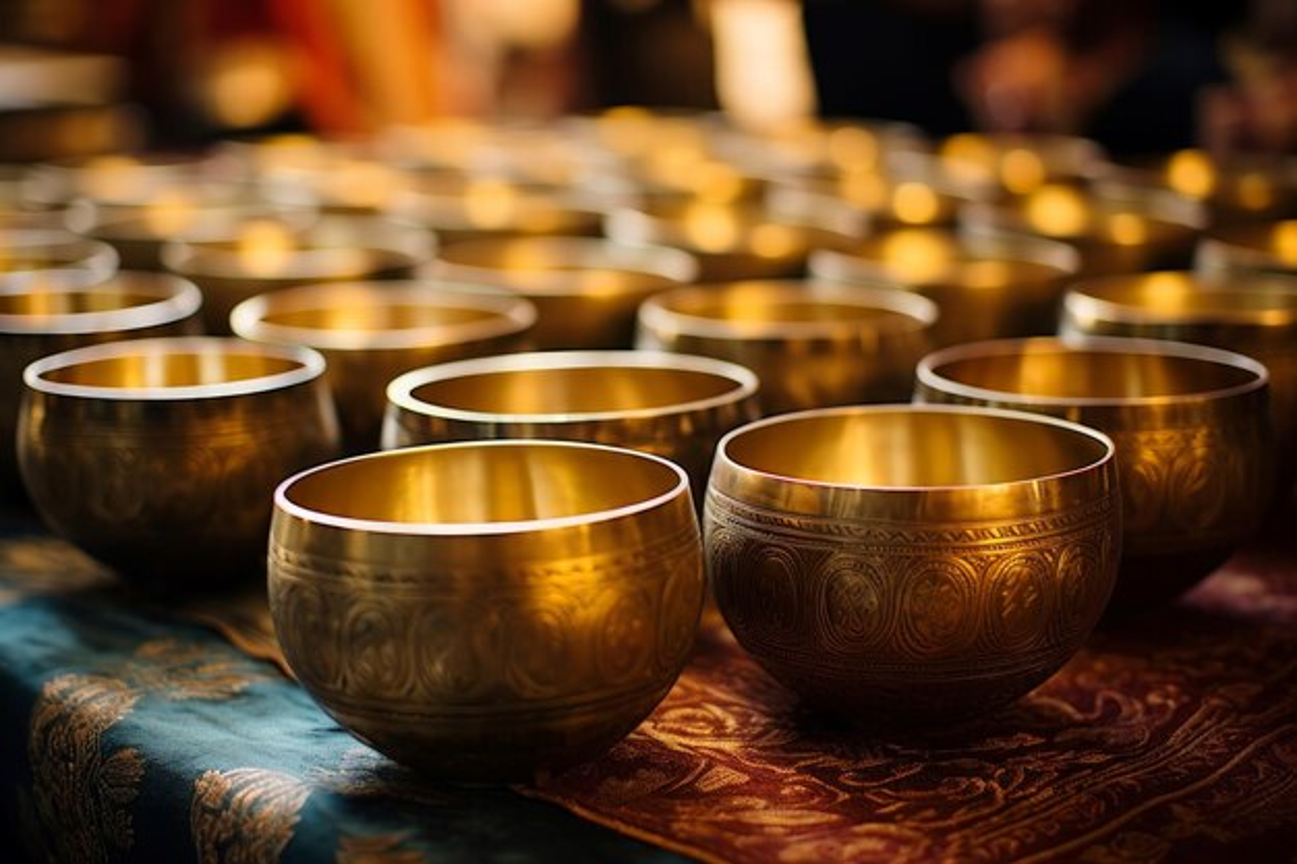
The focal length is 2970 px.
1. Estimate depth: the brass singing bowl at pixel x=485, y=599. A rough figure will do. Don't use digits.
thirty-four inches
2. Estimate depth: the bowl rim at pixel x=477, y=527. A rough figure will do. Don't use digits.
thirty-four inches
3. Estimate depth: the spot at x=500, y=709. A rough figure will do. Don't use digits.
thirty-five inches
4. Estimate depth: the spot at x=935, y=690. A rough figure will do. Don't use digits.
thirty-six inches
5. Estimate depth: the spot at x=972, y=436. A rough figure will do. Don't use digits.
forty-one inches
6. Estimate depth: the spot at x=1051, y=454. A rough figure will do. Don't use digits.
forty inches
